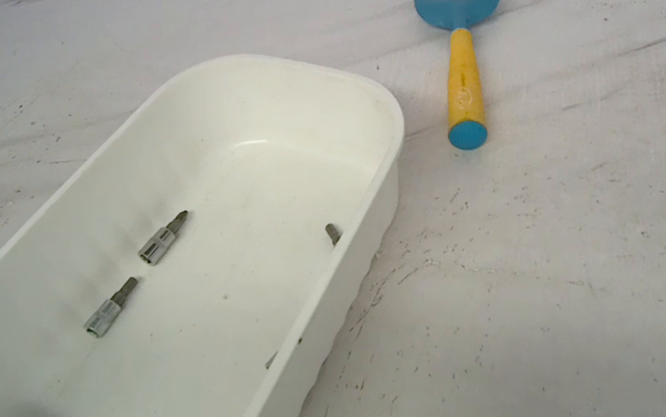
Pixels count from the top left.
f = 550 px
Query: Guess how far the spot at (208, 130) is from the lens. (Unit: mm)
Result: 382 mm.
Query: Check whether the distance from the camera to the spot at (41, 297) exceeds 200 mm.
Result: Yes.
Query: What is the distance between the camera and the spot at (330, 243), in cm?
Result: 33.3 cm.
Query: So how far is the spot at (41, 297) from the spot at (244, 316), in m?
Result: 0.103 m.
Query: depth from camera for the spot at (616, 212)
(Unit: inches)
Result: 12.1 in.
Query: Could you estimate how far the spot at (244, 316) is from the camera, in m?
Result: 0.318 m.
